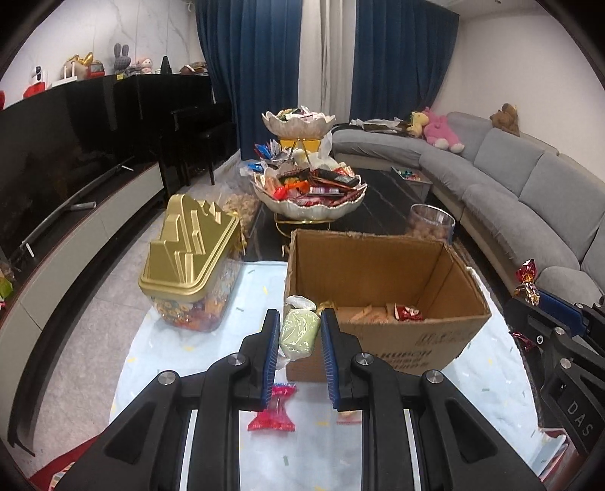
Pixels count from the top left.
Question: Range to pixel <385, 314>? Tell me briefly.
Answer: Pixel <385, 314> appears at a camera distance of 36.3 centimetres.

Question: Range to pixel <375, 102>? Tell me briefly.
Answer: Pixel <375, 102> appears at a camera distance of 210.6 centimetres.

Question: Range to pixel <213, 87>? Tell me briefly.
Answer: Pixel <213, 87> appears at a camera distance of 203.0 centimetres.

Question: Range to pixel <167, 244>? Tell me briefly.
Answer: Pixel <167, 244> appears at a camera distance of 27.5 centimetres.

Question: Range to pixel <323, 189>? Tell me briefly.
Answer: Pixel <323, 189> appears at a camera distance of 50.6 centimetres.

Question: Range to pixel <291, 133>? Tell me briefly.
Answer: Pixel <291, 133> appears at a camera distance of 51.1 centimetres.

